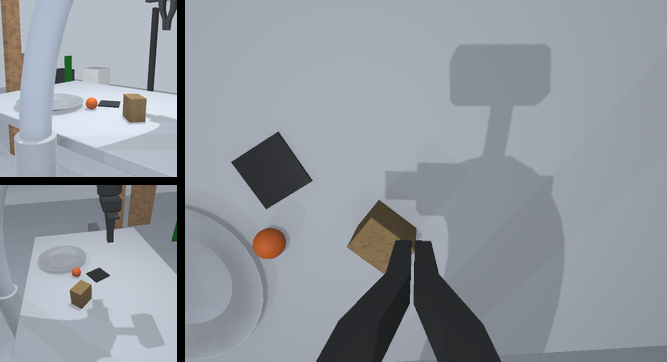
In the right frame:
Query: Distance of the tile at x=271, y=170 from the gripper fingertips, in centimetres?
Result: Approximately 31 cm.
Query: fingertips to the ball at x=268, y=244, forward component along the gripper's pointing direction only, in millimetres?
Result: Roughly 216 mm ahead of the tips.
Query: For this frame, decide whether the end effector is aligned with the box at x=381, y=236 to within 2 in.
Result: no
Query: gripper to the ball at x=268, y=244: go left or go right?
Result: Left!
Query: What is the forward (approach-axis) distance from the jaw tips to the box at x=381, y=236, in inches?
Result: 7 in ahead.
